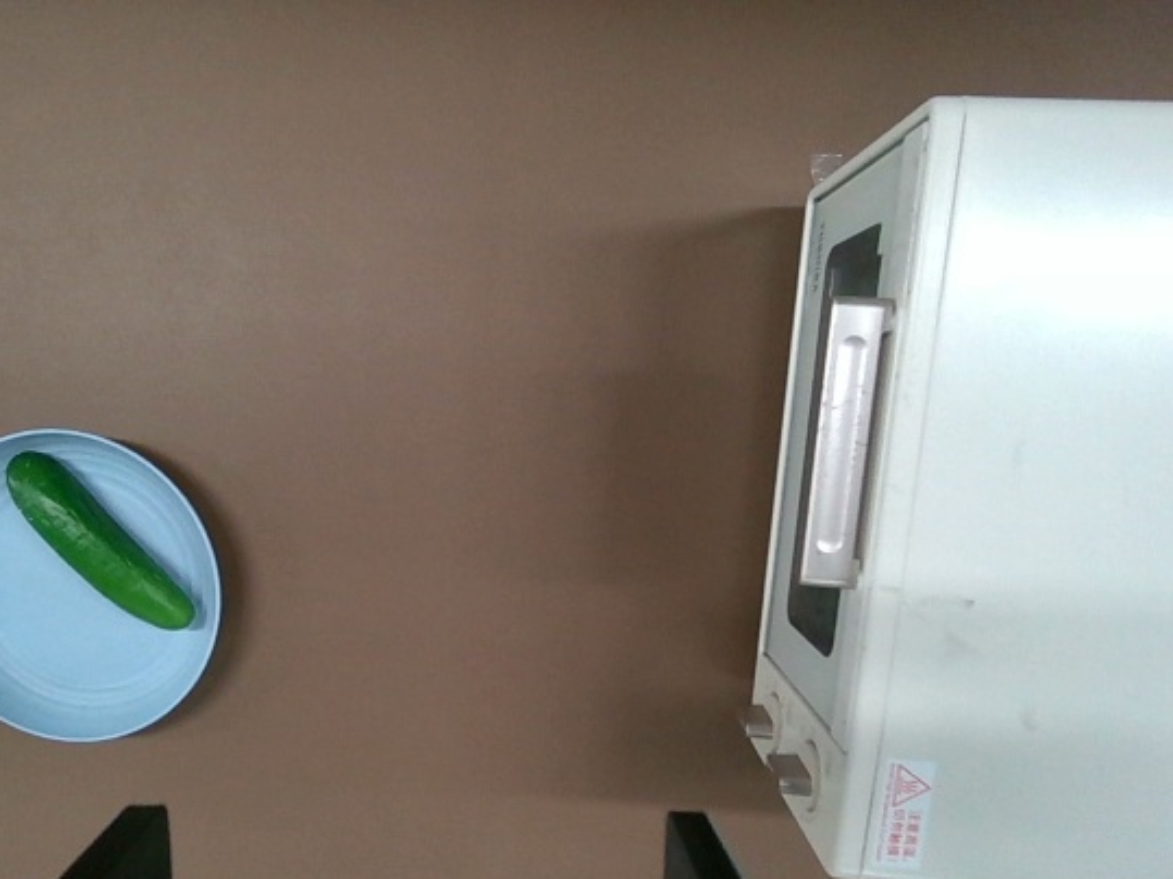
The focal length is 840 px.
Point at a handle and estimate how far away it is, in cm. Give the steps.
Position in the image: (841, 444)
Endpoints: (825, 585), (861, 300)
Span in pixels = √((861 − 825)² + (585 − 300)²) = 287 px
Physical span ≈ 13.2 cm
Depth = focal length × physical span ÷ span in pixels = 840 × 13.2 ÷ 287 = 38.6 cm
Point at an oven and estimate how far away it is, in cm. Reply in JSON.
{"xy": [1021, 501], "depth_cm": 36.6}
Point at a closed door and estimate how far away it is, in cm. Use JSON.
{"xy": [804, 632], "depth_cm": 46.3}
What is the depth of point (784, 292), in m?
0.557
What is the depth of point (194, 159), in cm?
56.2
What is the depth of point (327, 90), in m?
0.552
